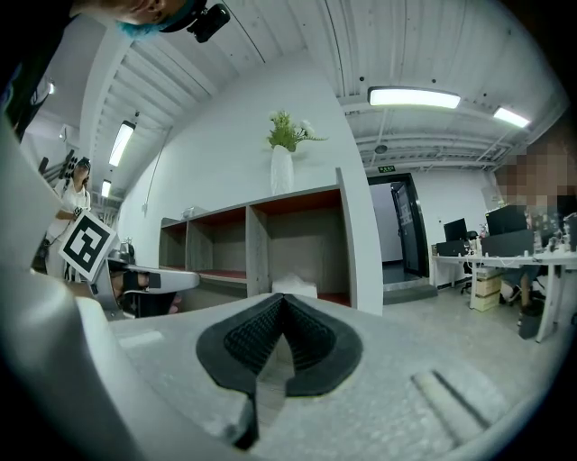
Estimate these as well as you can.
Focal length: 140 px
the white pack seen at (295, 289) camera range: 0.329m
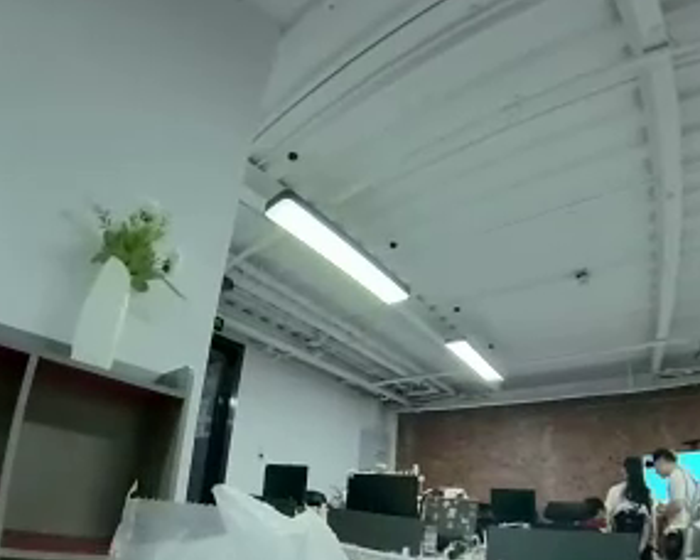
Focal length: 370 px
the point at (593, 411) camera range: 4.133m
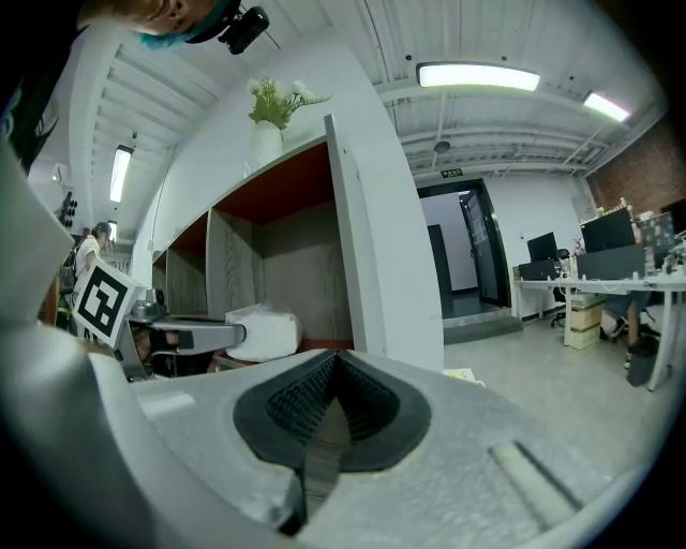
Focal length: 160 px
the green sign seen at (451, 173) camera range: 1.827m
